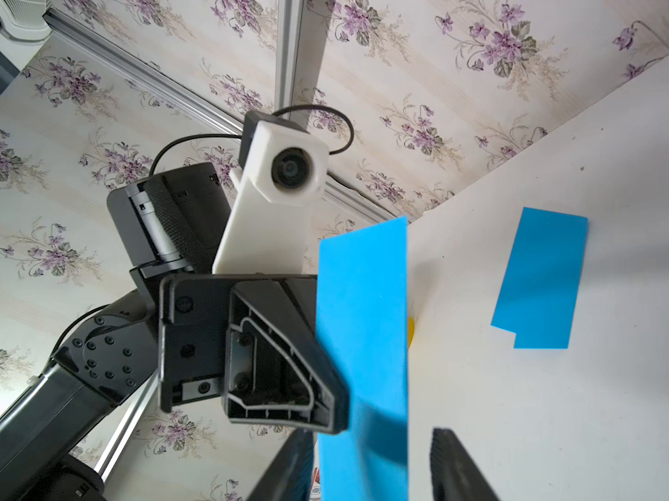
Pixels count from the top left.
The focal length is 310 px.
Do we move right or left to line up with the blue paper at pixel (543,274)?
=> right
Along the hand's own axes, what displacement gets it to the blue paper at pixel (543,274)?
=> right 160 mm, down 44 mm, forward 191 mm
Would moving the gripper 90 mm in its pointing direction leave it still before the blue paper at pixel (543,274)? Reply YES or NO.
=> YES
